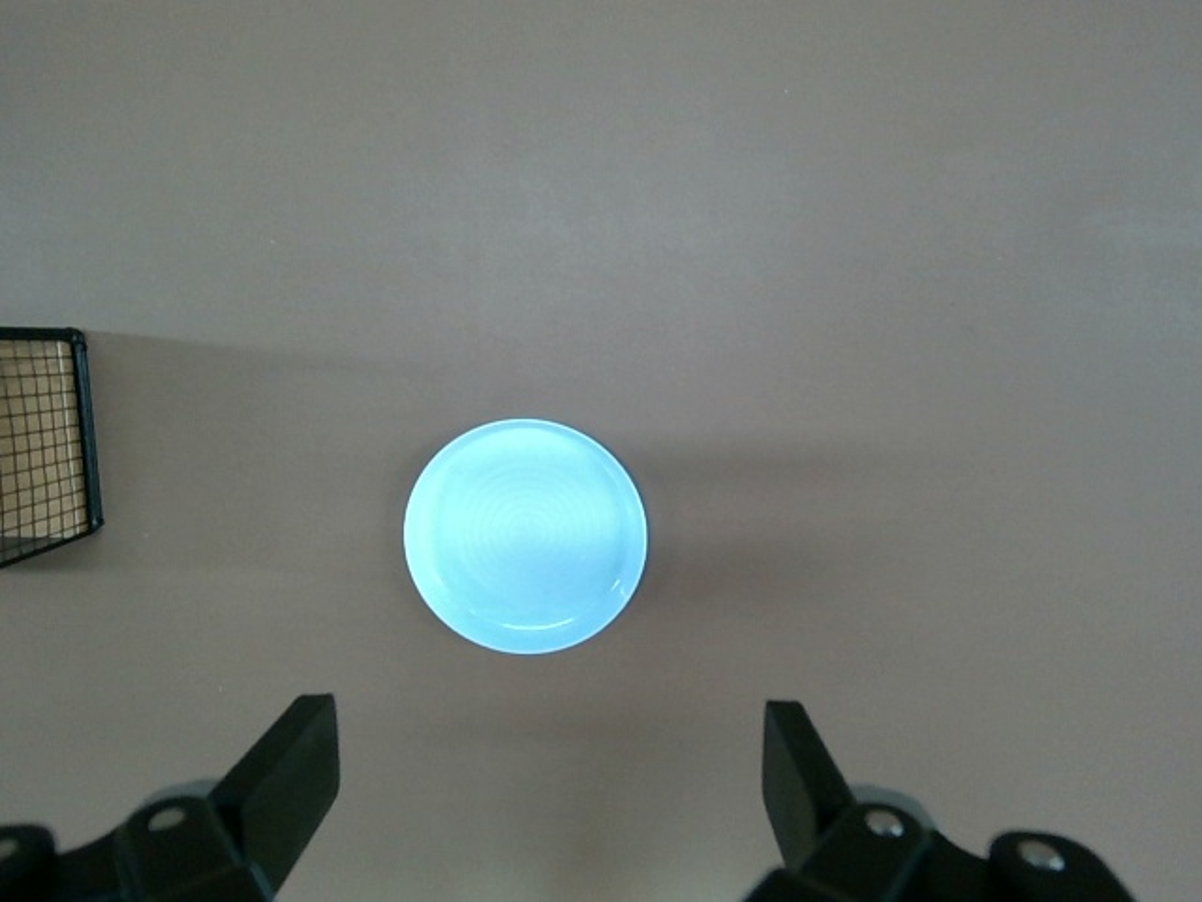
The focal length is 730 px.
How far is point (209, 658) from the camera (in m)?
0.591
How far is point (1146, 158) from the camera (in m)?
0.518
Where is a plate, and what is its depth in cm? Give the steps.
Pixel: (523, 515)
Edge pixels: (404, 536), (647, 536)
Size in pixels = 647 - 404 = 243 px
Real size ≈ 18.8 cm
Depth = focal length * real size / size in pixels = 730 * 18.8 / 243 = 56.5 cm
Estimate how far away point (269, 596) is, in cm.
58.1
